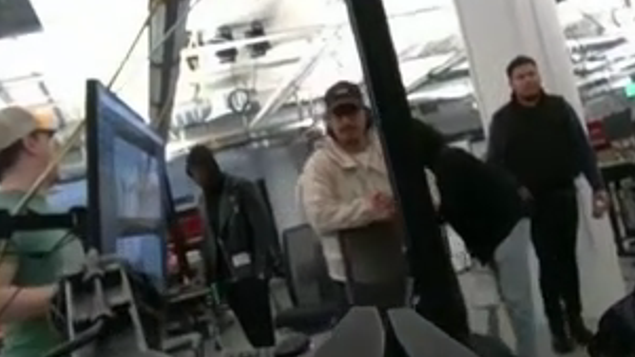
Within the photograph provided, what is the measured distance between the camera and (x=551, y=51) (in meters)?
3.91

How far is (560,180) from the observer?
10.336 feet

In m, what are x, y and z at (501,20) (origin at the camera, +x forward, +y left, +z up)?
(3.956, -1.050, 0.901)

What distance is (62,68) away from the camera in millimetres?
4789

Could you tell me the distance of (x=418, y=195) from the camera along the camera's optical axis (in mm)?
810

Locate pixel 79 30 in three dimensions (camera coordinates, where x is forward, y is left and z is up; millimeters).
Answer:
(4378, 1509, 930)

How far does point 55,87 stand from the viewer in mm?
4813

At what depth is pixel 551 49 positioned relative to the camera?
3.91 meters

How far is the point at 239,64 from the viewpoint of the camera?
16.829ft

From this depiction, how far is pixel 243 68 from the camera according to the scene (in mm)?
5135

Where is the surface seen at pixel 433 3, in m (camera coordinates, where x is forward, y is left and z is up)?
(4.886, -0.818, 1.229)

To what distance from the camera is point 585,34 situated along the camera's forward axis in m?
4.85

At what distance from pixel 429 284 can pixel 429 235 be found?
59 mm
